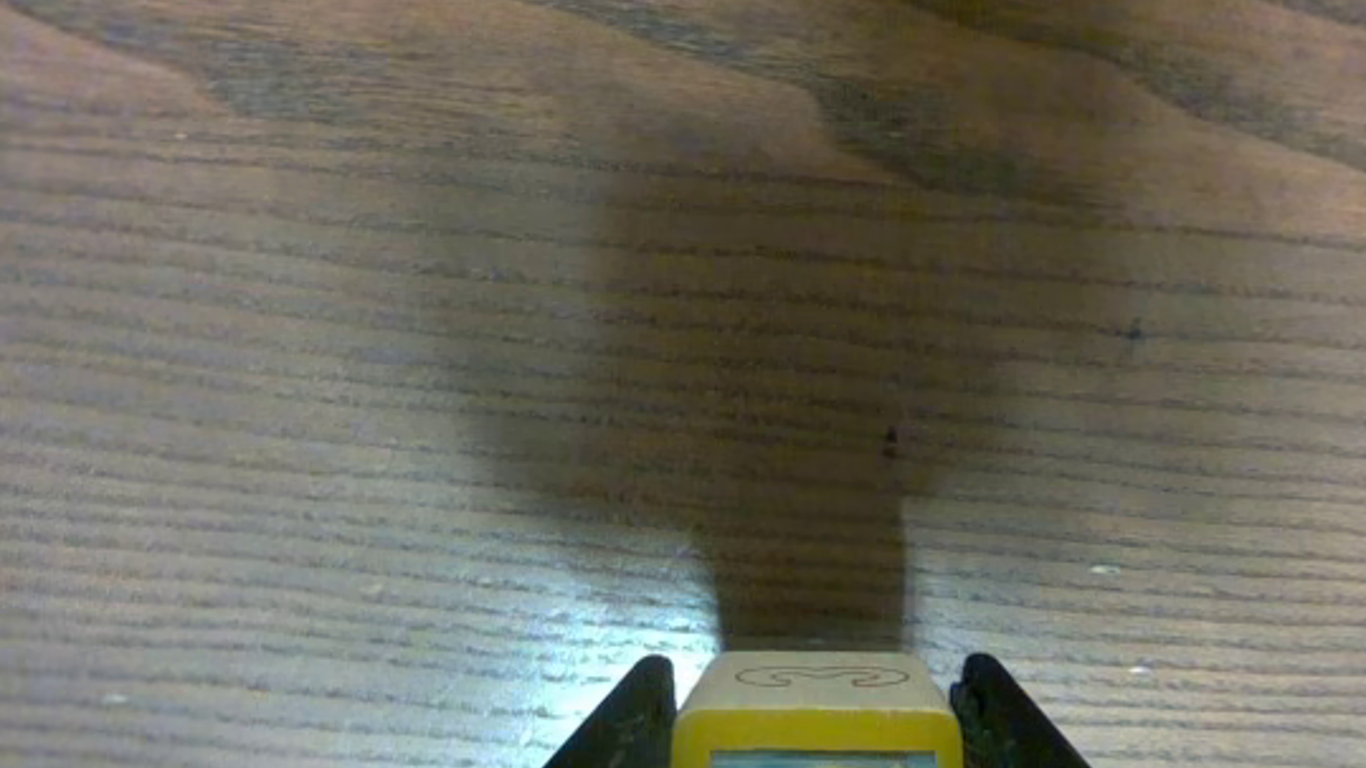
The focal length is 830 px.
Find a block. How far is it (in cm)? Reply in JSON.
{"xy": [814, 741], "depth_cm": 7.3}
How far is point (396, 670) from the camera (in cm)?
11.9
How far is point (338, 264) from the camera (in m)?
0.109
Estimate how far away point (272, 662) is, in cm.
11.8
